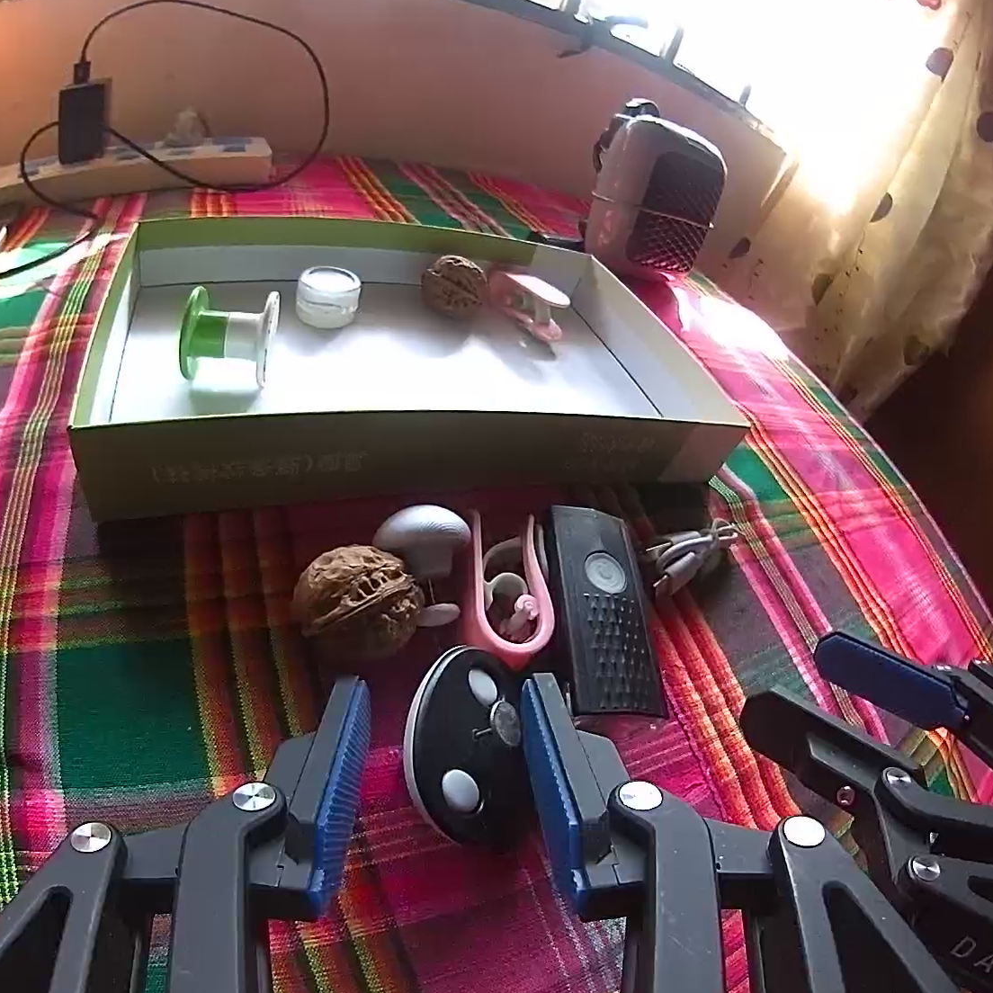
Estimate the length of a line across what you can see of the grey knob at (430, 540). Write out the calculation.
Real span ≈ 2.0 cm
Edges: (394, 512), (454, 559)
Span in the image = sqrt((454 - 394)^2 + (559 - 512)^2) = 76 px
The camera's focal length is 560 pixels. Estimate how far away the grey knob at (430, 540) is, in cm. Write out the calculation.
Distance from the camera = focal length * real span / span in the image = 560 * 2.0 / 76 = 14.7 cm
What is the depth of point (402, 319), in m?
0.238
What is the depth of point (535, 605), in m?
0.140
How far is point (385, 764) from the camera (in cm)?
12.1
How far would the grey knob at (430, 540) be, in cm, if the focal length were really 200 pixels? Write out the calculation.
Distance from the camera = focal length * real span / span in the image = 200 * 2.0 / 76 = 5.3 cm
